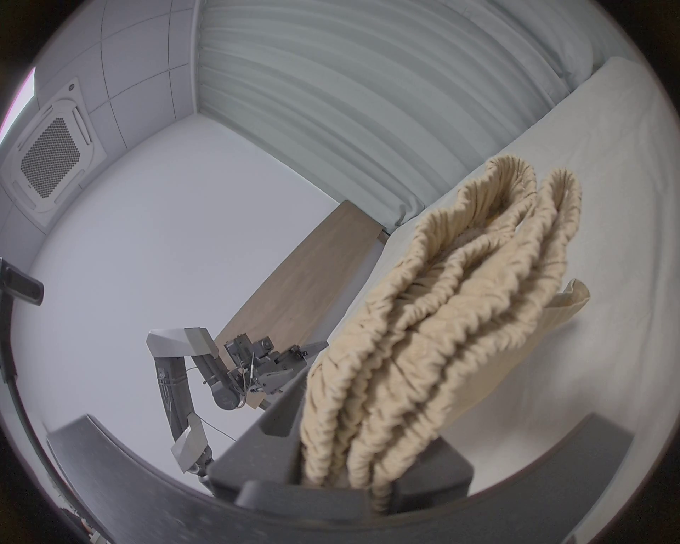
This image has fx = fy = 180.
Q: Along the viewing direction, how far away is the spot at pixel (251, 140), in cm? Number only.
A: 134.9
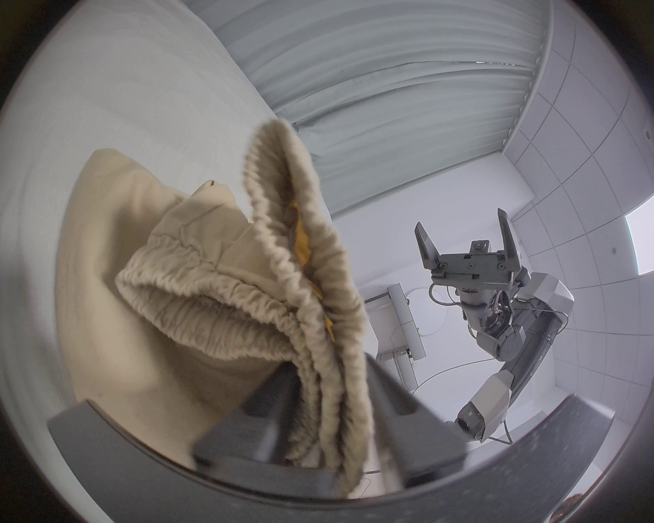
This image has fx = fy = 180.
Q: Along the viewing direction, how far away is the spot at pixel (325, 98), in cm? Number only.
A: 83.7
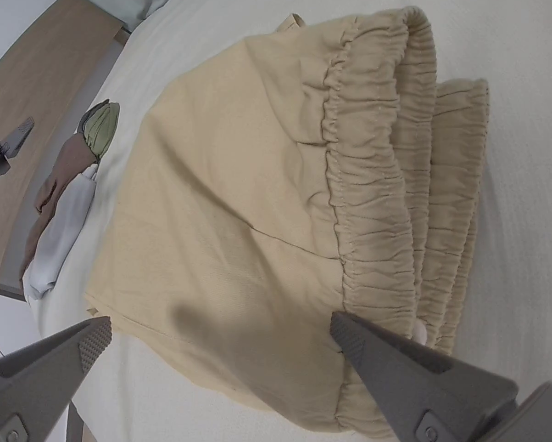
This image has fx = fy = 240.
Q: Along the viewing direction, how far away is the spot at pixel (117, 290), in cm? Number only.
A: 14.7
